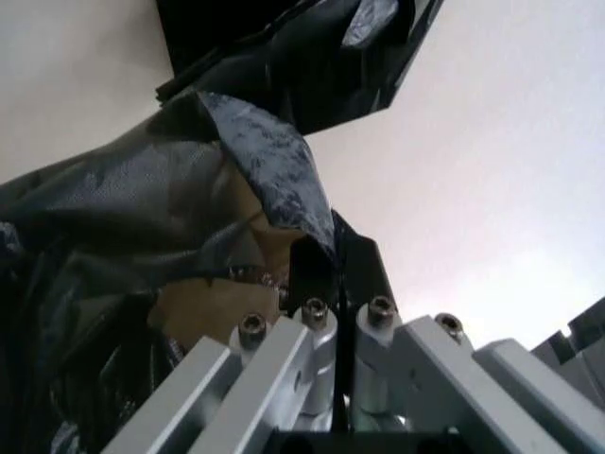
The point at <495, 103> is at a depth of 47.9 cm.
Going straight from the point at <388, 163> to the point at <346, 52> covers 21.7 cm.
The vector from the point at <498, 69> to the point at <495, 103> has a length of 3.9 cm.
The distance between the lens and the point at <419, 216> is 54.2 cm.
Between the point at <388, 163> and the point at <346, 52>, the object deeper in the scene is the point at <388, 163>.
